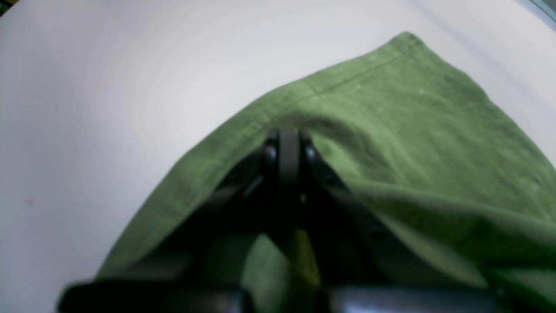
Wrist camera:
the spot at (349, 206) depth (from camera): 7.4 cm.
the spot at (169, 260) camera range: 5.3 cm.
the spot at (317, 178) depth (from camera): 8.9 cm.
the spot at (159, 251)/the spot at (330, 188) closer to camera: The spot at (159, 251).
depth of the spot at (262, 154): 10.0 cm.
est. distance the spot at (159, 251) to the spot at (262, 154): 5.4 cm.
